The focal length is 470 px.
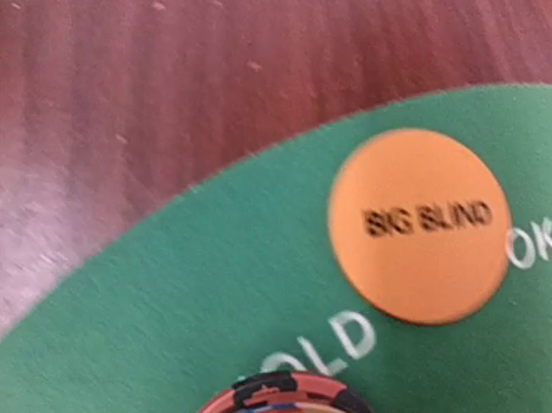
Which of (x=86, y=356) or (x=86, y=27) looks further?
(x=86, y=27)

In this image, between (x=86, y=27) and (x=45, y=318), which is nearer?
(x=45, y=318)

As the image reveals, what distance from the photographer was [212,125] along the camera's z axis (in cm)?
11.6

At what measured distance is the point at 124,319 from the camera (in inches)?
3.92

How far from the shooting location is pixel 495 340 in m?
0.109

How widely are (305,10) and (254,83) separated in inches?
1.18

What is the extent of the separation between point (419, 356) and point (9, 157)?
114 mm

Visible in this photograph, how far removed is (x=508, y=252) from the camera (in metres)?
0.115

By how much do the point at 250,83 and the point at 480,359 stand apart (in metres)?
0.093

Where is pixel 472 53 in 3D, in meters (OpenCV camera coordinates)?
(0.061, -0.048, 0.133)

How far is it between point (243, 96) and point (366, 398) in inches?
3.17

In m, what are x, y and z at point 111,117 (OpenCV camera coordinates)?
(-0.042, -0.023, 0.113)

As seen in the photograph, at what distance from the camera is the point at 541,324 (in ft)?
0.366

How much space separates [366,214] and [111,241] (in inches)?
2.35

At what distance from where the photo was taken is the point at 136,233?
10.5cm

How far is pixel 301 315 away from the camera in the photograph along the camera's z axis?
105mm

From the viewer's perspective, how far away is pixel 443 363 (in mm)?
106

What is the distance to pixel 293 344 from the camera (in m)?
0.103

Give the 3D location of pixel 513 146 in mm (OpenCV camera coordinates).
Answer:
(69, -18, 124)

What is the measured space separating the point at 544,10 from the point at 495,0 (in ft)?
0.075
